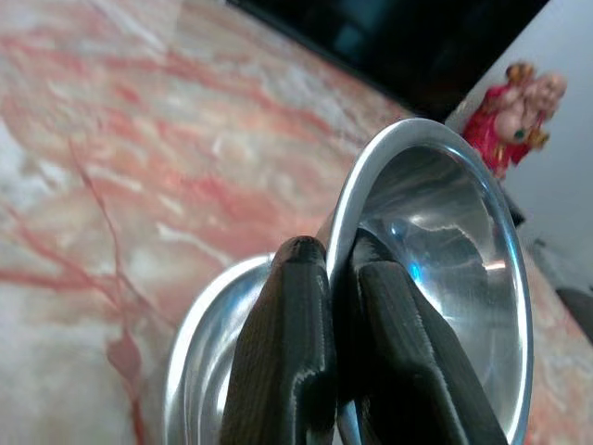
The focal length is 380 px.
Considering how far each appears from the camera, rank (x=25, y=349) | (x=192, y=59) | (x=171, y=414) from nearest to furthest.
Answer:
1. (x=171, y=414)
2. (x=25, y=349)
3. (x=192, y=59)

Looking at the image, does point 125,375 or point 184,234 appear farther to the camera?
point 184,234

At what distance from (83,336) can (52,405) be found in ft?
0.106

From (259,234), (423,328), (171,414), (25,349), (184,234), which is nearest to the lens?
(423,328)

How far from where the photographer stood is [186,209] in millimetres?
272

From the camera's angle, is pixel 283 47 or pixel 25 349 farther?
pixel 283 47

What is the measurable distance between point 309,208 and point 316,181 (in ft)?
0.178

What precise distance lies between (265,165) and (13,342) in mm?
254

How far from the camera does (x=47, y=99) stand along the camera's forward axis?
0.914 ft

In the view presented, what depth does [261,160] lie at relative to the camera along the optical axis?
374 mm

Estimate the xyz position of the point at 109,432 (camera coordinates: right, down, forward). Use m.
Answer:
(-0.079, 0.089, 0.155)

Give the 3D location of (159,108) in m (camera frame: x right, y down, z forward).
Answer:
(-0.130, -0.105, 0.347)

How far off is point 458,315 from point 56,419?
0.176m

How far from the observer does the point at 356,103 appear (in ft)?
2.326

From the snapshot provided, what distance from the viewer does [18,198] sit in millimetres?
210

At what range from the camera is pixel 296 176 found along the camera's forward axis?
389 mm

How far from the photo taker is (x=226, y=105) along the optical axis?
0.421 m

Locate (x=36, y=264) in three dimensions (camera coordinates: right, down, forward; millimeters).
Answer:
(-134, 22, 189)

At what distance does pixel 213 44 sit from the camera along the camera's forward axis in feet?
1.779

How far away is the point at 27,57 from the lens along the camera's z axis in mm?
302

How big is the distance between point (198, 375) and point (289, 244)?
0.334ft

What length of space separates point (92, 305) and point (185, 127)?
0.672 feet

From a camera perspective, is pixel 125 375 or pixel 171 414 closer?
pixel 171 414
